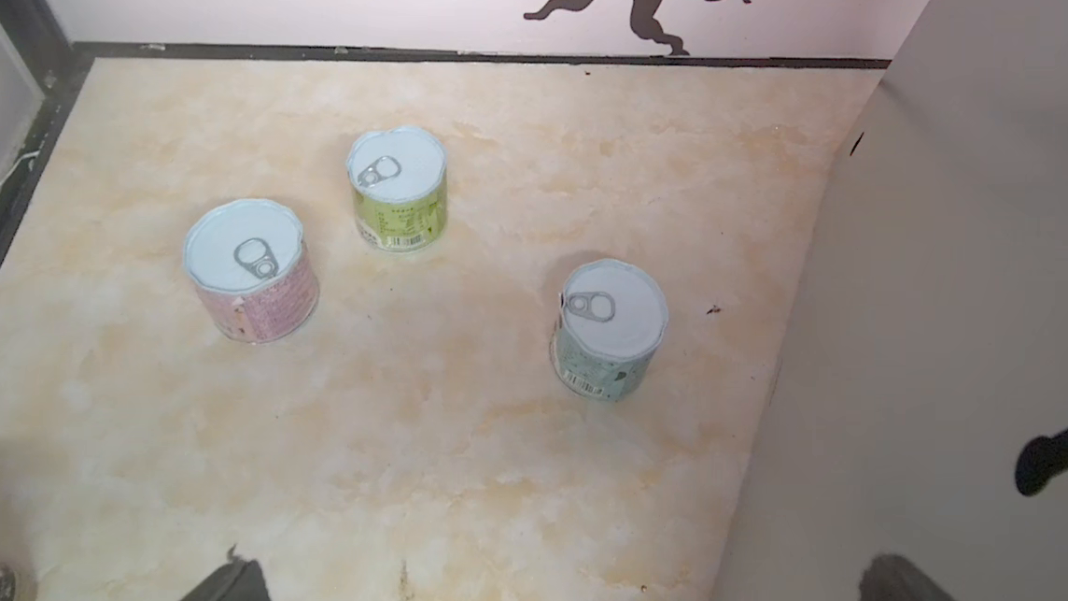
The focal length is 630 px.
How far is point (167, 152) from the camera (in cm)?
53.1
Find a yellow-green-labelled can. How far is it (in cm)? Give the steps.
Position in the image: (394, 161)
Edge pixels: (355, 198), (445, 182)
Span in the image = √((445 − 355)² + (198 − 182)²) = 91 px
Real span ≈ 6.6 cm
Depth = focal length × real span / span in the image = 630 × 6.6 / 91 = 45.7 cm
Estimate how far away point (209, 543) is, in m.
0.368
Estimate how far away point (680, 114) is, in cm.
64.3
